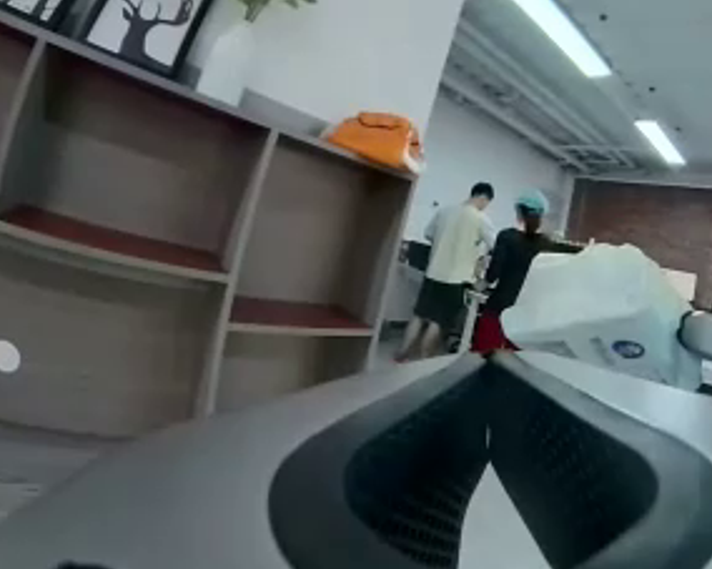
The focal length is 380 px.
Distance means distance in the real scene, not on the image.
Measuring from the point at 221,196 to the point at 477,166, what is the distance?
4117 millimetres

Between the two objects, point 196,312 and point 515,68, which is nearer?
point 196,312

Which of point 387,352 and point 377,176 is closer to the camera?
point 377,176

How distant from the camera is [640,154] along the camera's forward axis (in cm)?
341.1

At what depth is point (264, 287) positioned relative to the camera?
0.717m

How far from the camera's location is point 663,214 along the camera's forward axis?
3629mm

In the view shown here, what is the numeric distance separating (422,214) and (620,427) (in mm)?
4082

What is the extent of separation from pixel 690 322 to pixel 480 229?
2.904 m

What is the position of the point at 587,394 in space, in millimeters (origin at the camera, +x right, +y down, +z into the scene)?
(54, 31, 84)

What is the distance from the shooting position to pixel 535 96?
3112 millimetres

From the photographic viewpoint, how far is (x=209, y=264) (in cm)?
57.6

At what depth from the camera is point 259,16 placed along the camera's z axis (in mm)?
558

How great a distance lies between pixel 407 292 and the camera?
377.0cm

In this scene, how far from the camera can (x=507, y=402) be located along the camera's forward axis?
0.105m

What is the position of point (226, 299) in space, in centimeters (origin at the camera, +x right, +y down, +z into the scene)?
(-17.9, 2.5, 56.4)

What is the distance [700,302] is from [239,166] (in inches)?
194.75
